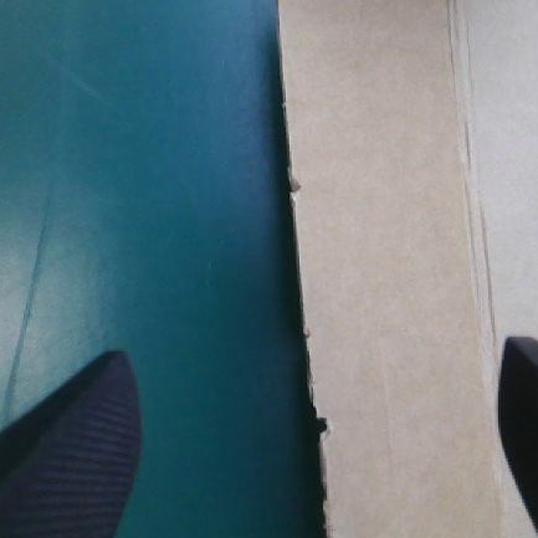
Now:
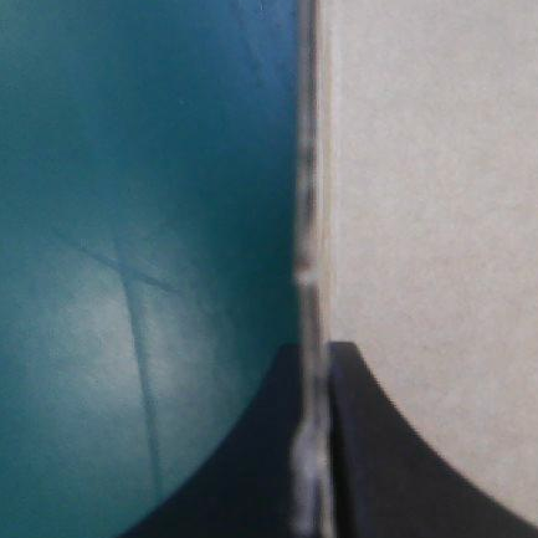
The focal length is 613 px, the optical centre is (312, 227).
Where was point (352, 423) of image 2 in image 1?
on the gripper
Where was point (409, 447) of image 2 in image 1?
on the gripper
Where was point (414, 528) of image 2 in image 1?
on the gripper
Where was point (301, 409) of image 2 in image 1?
on the gripper
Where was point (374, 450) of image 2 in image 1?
on the gripper
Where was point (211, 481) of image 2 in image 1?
on the gripper
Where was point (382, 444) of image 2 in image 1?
on the gripper
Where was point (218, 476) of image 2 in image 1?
on the gripper
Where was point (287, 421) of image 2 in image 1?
on the gripper
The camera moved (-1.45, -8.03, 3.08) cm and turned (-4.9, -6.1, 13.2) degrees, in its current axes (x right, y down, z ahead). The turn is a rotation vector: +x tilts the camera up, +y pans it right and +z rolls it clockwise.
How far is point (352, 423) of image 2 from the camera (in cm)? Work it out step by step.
Match in image 1: it moves with the camera, so can't triangulate
Depth by eye ≈ 8.7 cm
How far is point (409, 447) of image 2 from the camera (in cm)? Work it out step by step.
Match in image 1: it moves with the camera, so can't triangulate
Depth by eye ≈ 8.0 cm
